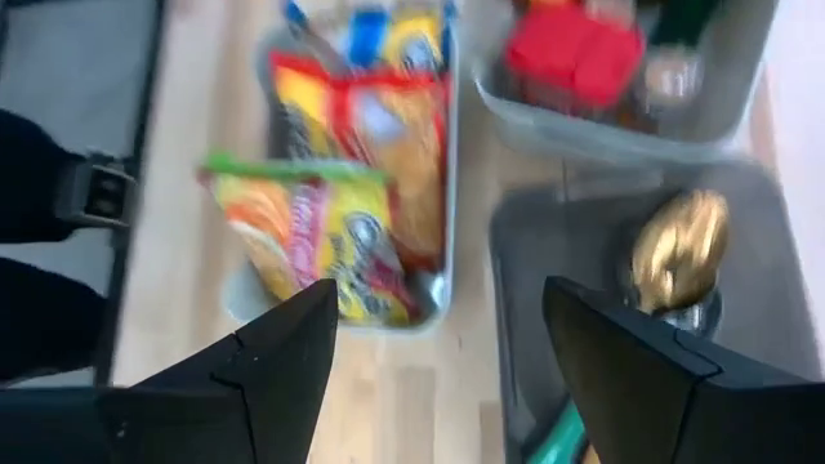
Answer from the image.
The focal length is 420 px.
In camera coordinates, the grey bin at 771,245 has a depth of 26.1 centimeters.
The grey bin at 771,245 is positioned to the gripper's right.
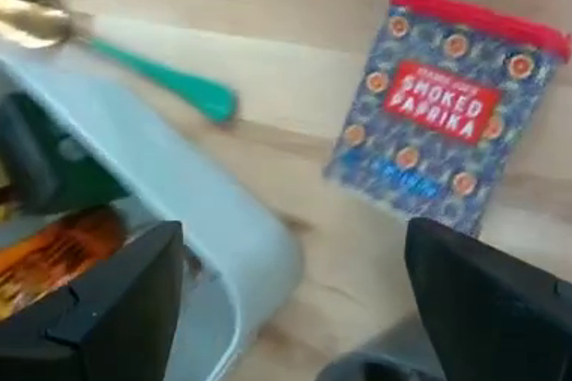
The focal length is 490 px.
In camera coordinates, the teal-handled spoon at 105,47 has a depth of 31.1 centimeters.
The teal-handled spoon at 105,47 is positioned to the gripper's left.
